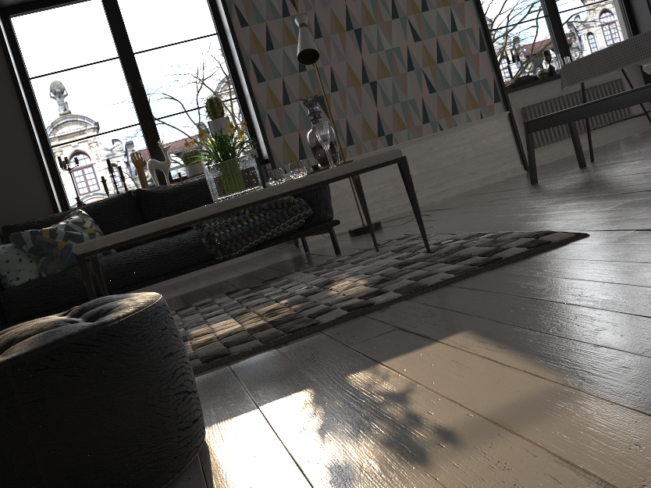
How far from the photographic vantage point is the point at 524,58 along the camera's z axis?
4115cm

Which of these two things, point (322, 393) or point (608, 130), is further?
point (608, 130)

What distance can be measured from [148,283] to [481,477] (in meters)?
3.26

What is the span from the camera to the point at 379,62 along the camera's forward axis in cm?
614

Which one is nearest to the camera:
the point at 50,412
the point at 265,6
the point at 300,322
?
the point at 50,412

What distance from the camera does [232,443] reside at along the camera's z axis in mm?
1431

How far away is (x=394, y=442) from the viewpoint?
3.93ft

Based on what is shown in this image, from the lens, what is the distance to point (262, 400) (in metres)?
1.67

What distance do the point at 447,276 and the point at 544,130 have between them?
4867mm

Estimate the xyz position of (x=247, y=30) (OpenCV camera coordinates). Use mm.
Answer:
(-671, -1825, 5825)

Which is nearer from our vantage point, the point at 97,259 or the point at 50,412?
the point at 50,412

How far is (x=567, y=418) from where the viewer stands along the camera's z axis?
3.58ft

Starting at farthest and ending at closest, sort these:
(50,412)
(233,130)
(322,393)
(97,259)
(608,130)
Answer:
(608,130)
(97,259)
(233,130)
(322,393)
(50,412)

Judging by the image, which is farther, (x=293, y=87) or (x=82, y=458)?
(x=293, y=87)

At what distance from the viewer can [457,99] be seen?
6.34m

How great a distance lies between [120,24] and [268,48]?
1.27 metres

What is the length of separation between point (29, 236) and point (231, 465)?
3180mm

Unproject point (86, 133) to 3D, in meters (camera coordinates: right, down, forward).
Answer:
(-12.23, -5.66, 34.73)

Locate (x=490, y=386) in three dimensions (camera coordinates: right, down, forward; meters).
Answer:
(0.31, 0.27, 1.32)

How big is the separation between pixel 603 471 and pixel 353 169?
7.18 ft

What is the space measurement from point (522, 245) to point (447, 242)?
2.27 ft

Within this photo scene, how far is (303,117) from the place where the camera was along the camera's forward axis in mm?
5962

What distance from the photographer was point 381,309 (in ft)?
7.58
